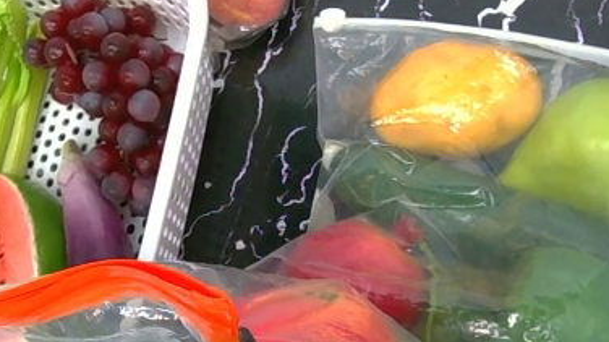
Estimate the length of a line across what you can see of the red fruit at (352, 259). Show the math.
Actual size ~ 7.3 cm
Edge pixels: (301, 237), (426, 291)
Apparent size = sqrt((426 - 301)**2 + (291 - 237)**2) = 136 px
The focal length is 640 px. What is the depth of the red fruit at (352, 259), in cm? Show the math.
Depth = focal length * actual size / apparent size = 640 * 7.3 / 136 = 34.4 cm
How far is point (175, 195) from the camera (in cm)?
36.9
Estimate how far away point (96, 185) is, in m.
0.421
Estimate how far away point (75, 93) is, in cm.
42.0
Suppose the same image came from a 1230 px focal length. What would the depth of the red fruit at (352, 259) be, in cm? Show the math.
Depth = focal length * actual size / apparent size = 1230 * 7.3 / 136 = 66.0 cm
